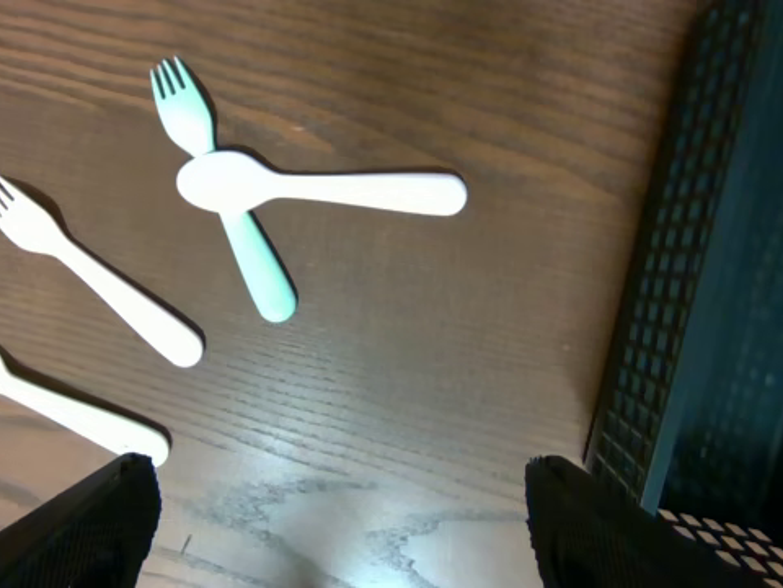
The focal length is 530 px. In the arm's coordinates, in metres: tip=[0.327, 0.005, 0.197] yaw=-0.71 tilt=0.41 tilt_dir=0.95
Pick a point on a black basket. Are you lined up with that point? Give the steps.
Black basket: pixel (720, 438)
Going straight down, the gripper lands at: (348, 335)
Error right in the image ≈ 0.205 m
Error up in the image ≈ -0.053 m
Image right, in the arm's axes = (cos(yaw), sin(yaw)) = (cos(-0.71), sin(-0.71)) = (0.758, -0.652)
Image up, in the arm's axes = (-sin(yaw), cos(yaw)) = (0.652, 0.758)
Move = error right × image right + error up × image up = 0.205 × (0.758, -0.652) + (-0.053) × (0.652, 0.758) = (0.121, -0.174) m
New position = tip + move = (0.327, 0.005) + (0.121, -0.174) = (0.448, -0.169) m
Length of the move = √(0.121² + (-0.174)²) = 0.212 m
Lined up (within 0.02 m)? 0.212 ≥ 0.02, so no
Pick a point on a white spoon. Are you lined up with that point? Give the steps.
White spoon: pixel (227, 182)
Going straight down, the gripper lands at: (348, 335)
Error right in the image ≈ -0.068 m
Error up in the image ≈ 0.085 m
Image right, in the arm's axes = (cos(yaw), sin(yaw)) = (cos(-0.71), sin(-0.71)) = (0.758, -0.652)
Image up, in the arm's axes = (-sin(yaw), cos(yaw)) = (0.652, 0.758)
Move = error right × image right + error up × image up = -0.068 × (0.758, -0.652) + 0.085 × (0.652, 0.758) = (0.004, 0.109) m
New position = tip + move = (0.327, 0.005) + (0.004, 0.109) = (0.331, 0.114) m
Length of the move = √(0.004² + 0.109²) = 0.109 m
Lined up (within 0.02 m)? 0.109 ≥ 0.02, so no
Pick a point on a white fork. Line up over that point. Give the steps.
White fork: pixel (28, 226)
Going straight down, the gripper lands at: (348, 335)
Error right in the image ≈ -0.186 m
Error up in the image ≈ 0.062 m
Image right, in the arm's axes = (cos(yaw), sin(yaw)) = (cos(-0.71), sin(-0.71)) = (0.758, -0.652)
Image up, in the arm's axes = (-sin(yaw), cos(yaw)) = (0.652, 0.758)
Move = error right × image right + error up × image up = -0.186 × (0.758, -0.652) + 0.062 × (0.652, 0.758) = (-0.101, 0.168) m
New position = tip + move = (0.327, 0.005) + (-0.101, 0.168) = (0.226, 0.173) m
Length of the move = √((-0.101)² + 0.168²) = 0.196 m
Lined up to begin with (within 0.02 m)? 0.196 ≥ 0.02, so no
